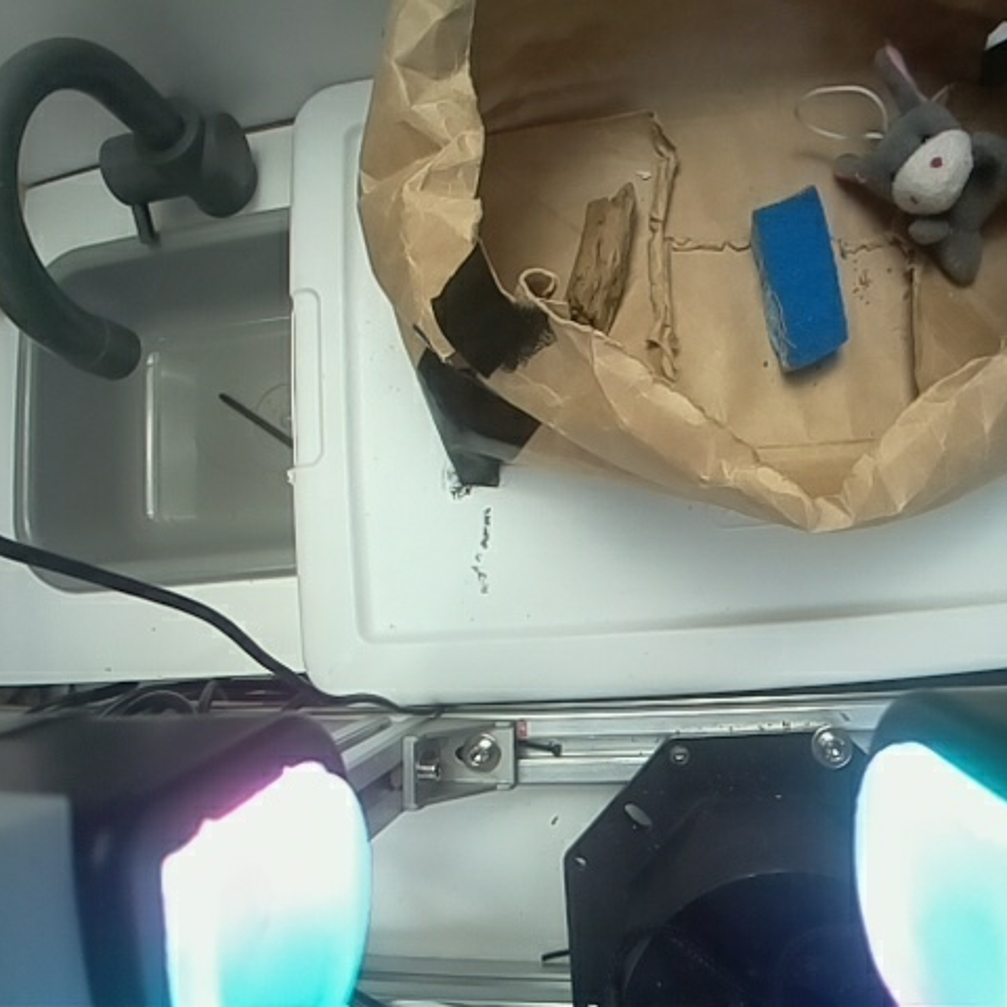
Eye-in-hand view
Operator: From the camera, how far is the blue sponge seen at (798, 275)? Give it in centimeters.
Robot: About 27.1 cm from the camera.
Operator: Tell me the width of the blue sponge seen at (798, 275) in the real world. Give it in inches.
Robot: Best guess: 1.2 in.
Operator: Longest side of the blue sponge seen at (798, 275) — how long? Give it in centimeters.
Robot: 6.8 cm end to end.
